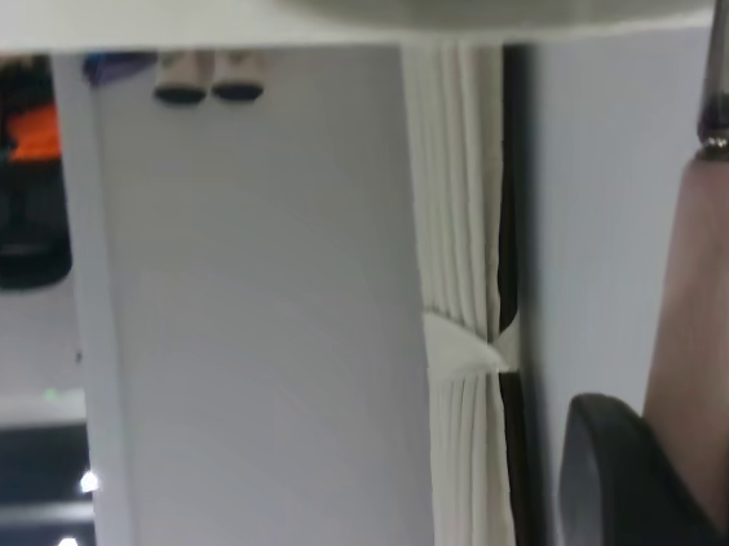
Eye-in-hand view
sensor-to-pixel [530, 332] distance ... 1.30 metres
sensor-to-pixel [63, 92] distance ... 1.51 metres
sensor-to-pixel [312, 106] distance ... 1.54 metres
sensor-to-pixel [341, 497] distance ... 1.63 metres
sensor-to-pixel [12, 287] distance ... 3.81 metres
